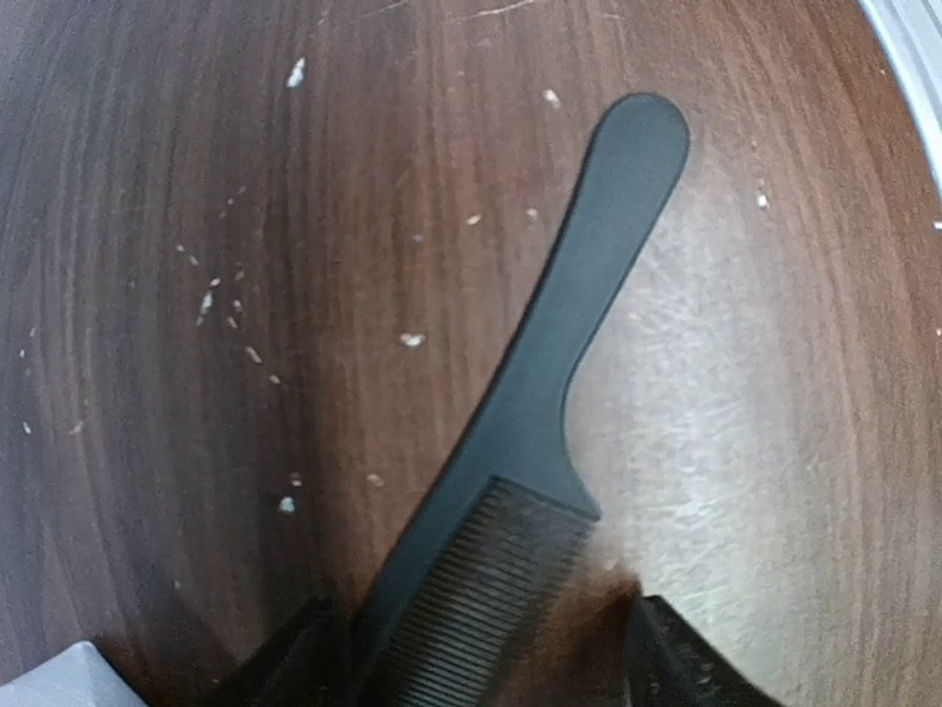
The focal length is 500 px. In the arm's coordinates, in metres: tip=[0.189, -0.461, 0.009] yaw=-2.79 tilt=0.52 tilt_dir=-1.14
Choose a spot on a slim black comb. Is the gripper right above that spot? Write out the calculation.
Slim black comb: pixel (468, 581)
Going straight down, the gripper lands at: (489, 622)
Error right in the picture ≈ -0.004 m
Error up in the picture ≈ 0.009 m
Picture right, in the arm's axes = (cos(yaw), sin(yaw)) = (cos(-2.79), sin(-2.79)) = (-0.939, -0.344)
Picture up, in the arm's axes = (-sin(yaw), cos(yaw)) = (0.344, -0.939)
Move = error right × picture right + error up × picture up = -0.004 × (-0.939, -0.344) + 0.009 × (0.344, -0.939) = (0.007, -0.007) m
Target = tip + move = (0.189, -0.461) + (0.007, -0.007) = (0.196, -0.468) m
Distance to move = √(0.007² + (-0.007)²) = 0.010 m
Lined up (within 0.02 m)? 0.010 < 0.02, so yes
